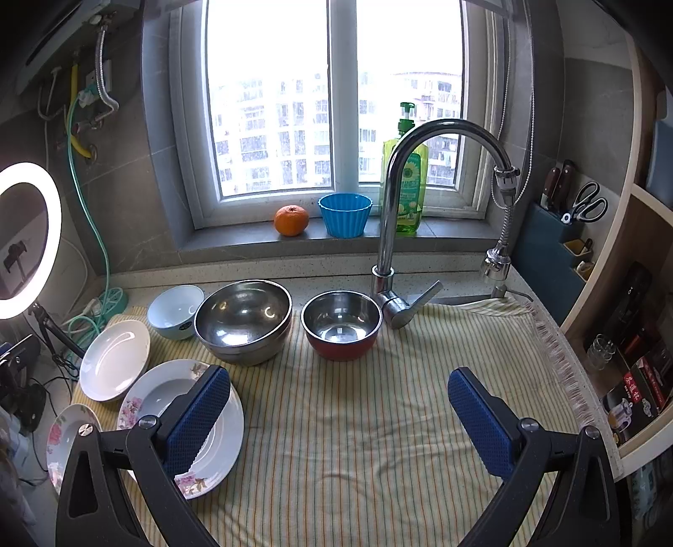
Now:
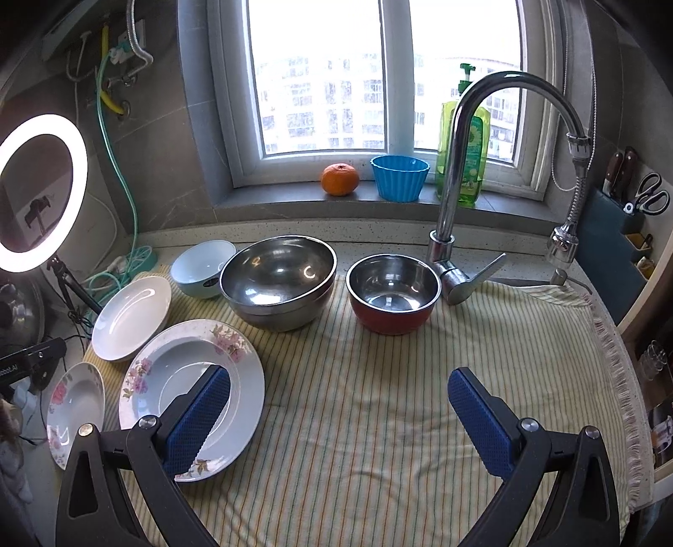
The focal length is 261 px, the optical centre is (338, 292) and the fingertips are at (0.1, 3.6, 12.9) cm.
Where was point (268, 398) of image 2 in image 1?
[247, 422]
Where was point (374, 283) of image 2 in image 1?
[325, 317]
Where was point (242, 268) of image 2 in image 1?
[211, 312]
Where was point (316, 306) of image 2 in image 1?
[278, 343]
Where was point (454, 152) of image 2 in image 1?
[388, 198]
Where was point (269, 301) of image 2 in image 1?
[238, 342]
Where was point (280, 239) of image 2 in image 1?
[242, 284]
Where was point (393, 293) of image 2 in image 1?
[342, 324]
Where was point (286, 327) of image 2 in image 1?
[255, 362]
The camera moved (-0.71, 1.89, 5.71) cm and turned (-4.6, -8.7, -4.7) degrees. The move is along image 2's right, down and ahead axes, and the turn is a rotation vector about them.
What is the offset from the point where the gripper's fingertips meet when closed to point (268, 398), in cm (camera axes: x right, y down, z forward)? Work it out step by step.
Same point in image 1: (247, 422)
Lens distortion: too large to triangulate
Estimated depth ≈ 25.7 cm
Right of the camera ≈ -7.5 cm
Down from the camera ≈ 11.4 cm
From the fingertips = (right, down, depth) - fingertips = (-7.5, 11.4, 25.7) - (0.1, 3.6, 12.9) = (-7.6, 7.8, 12.8) cm
Between the fingers? no
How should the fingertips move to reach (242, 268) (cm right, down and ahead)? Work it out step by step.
Same point in image 1: (211, 312)
Lens distortion: too large to triangulate
Estimated depth ≈ 33.4 cm
Right of the camera ≈ -13.0 cm
Down from the camera ≈ -3.3 cm
From the fingertips = (right, down, depth) - fingertips = (-13.0, -3.3, 33.4) - (0.1, 3.6, 12.9) = (-13.1, -6.9, 20.5) cm
Between the fingers? no
